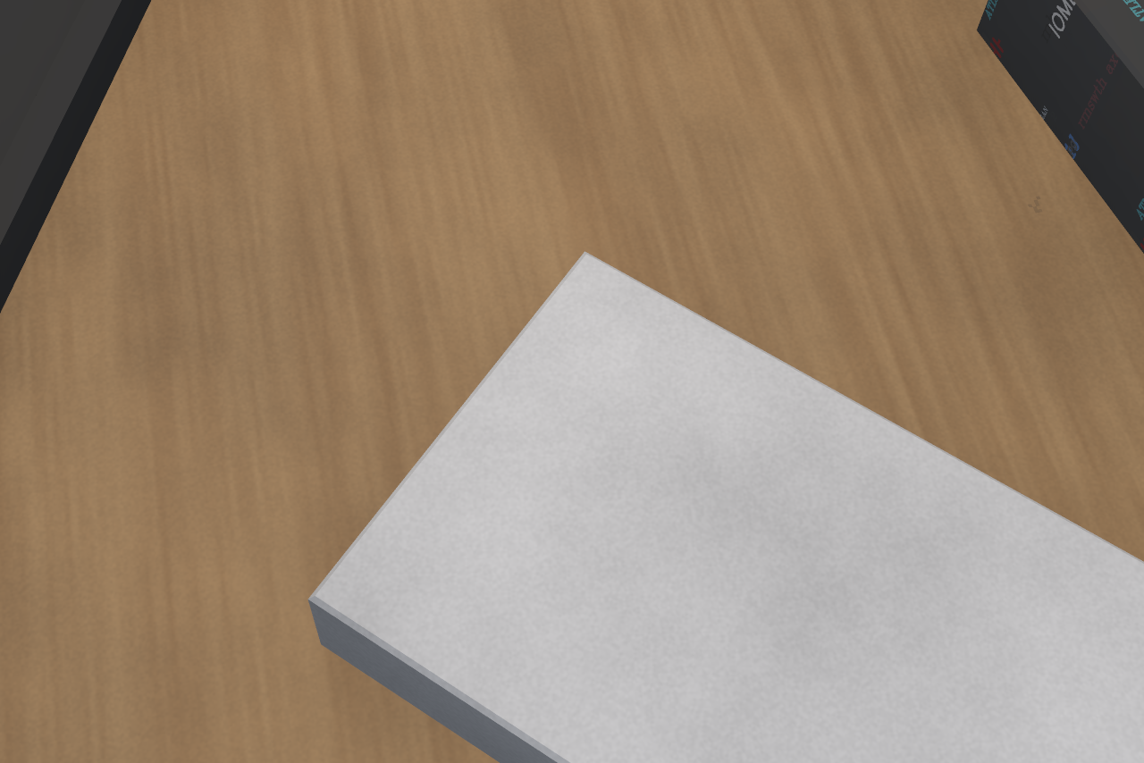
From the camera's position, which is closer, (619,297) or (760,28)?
(619,297)

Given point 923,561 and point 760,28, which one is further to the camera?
point 760,28

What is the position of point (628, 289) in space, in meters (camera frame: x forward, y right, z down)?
(0.257, 0.009, -0.015)

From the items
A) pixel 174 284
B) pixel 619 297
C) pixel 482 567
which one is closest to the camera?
pixel 482 567

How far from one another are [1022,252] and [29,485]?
18.3cm

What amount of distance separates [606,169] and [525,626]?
0.341 ft

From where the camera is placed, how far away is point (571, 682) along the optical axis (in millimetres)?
222

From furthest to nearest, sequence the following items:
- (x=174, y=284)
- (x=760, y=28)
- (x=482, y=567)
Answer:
(x=760, y=28)
(x=174, y=284)
(x=482, y=567)

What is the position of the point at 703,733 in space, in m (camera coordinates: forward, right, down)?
(0.219, 0.019, 0.050)

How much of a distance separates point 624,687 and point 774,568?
3.0cm

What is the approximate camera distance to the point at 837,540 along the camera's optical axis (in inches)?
9.26

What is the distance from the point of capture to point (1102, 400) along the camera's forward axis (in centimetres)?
27.3

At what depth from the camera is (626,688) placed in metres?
0.222

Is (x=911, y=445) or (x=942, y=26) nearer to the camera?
(x=911, y=445)

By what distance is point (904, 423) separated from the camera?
0.270 metres

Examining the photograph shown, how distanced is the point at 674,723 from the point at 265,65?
159 millimetres

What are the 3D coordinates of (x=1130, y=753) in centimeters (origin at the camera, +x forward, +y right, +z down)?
(22.0, 8.0, 5.3)

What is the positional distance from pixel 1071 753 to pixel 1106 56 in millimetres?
129

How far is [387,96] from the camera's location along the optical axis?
0.302 meters

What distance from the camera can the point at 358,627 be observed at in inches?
8.88

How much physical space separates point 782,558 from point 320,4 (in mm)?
155

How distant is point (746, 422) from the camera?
24.5cm

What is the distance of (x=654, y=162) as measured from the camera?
11.66 inches
